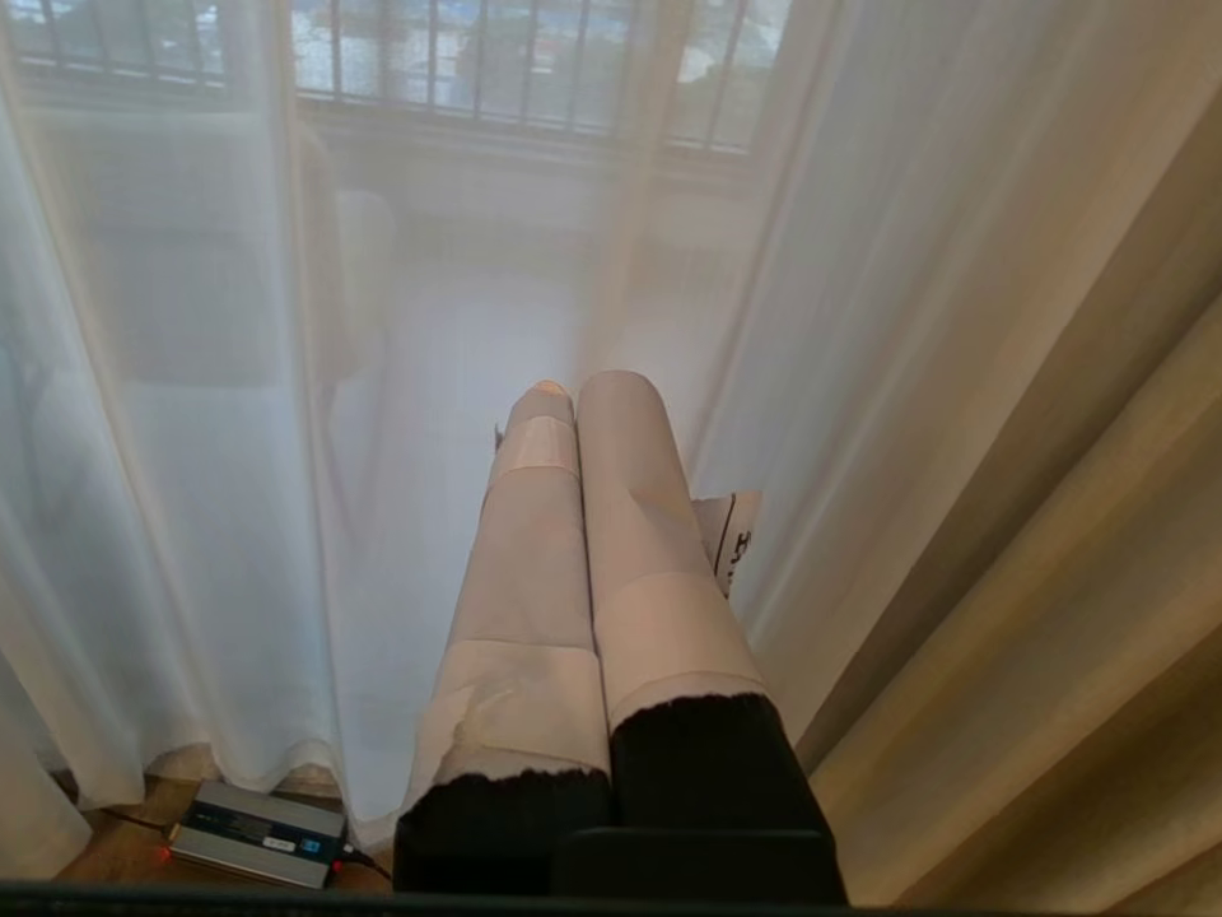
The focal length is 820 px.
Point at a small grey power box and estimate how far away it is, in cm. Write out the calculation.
Pixel: (247, 832)
Endpoints: (184, 816), (339, 856)
Apparent span = √((339 - 184)² + (856 - 816)²) = 160 px
Physical span ≈ 22.0 cm
Depth = focal length × physical span / apparent span = 820 × 22.0 / 160 = 112.8 cm
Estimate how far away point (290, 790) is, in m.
1.17
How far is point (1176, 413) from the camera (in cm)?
45.2
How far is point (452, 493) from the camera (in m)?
0.71
